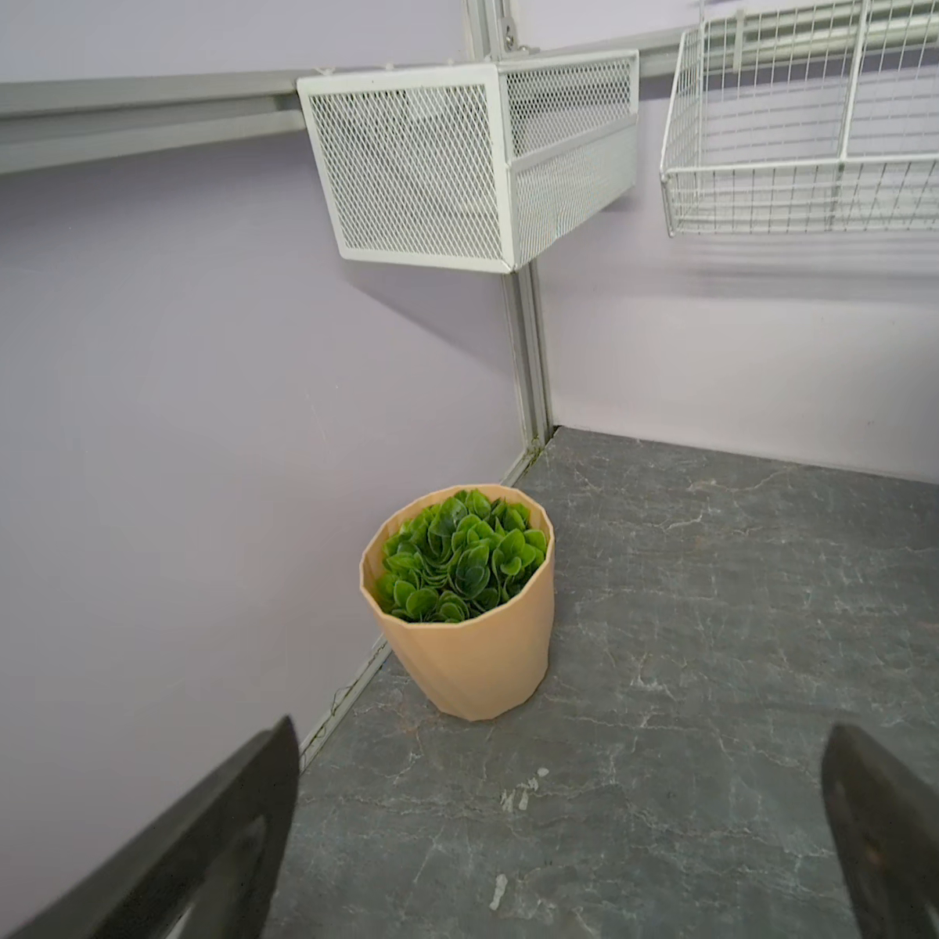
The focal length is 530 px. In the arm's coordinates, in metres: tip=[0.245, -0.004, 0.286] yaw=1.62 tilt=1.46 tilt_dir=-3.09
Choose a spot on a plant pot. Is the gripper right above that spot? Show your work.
Plant pot: at (476, 663)
Spot straight below the gripper: below the picture
Gap right in the picture ≈ -0.057 m
Gap up in the picture ≈ 0.173 m
Picture right, in the arm's axes = (cos(yaw), sin(yaw)) = (cos(1.62), sin(1.62)) = (-0.049, 0.999)
Picture up, in the arm's axes = (-sin(yaw), cos(yaw)) = (-0.999, -0.049)
Move = gap right × picture right + gap up × picture up = -0.057 × (-0.049, 0.999) + 0.173 × (-0.999, -0.049) = (-0.170, -0.065) m
Target = tip + move = (0.245, -0.004) + (-0.170, -0.065) = (0.075, -0.069) m
Distance to move = √((-0.170)² + (-0.065)²) = 0.182 m
Lined up (within 0.02 m)? 0.182 ≥ 0.02, so no
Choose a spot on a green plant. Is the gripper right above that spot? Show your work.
Green plant: at (465, 552)
Spot straight below the gripper: below the picture
Gap right in the picture ≈ -0.062 m
Gap up in the picture ≈ 0.224 m
Picture right, in the arm's axes = (cos(yaw), sin(yaw)) = (cos(1.62), sin(1.62)) = (-0.049, 0.999)
Picture up, in the arm's axes = (-sin(yaw), cos(yaw)) = (-0.999, -0.049)
Move = gap right × picture right + gap up × picture up = -0.062 × (-0.049, 0.999) + 0.224 × (-0.999, -0.049) = (-0.221, -0.073) m
Target = tip + move = (0.245, -0.004) + (-0.221, -0.073) = (0.024, -0.077) m
Distance to move = √((-0.221)² + (-0.073)²) = 0.233 m
Lined up (within 0.02 m)? 0.233 ≥ 0.02, so no
